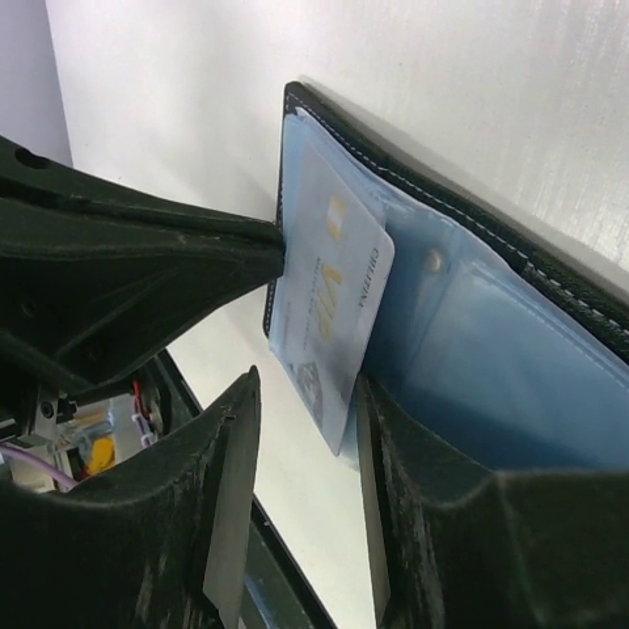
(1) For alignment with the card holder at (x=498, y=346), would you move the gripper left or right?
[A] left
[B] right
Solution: B
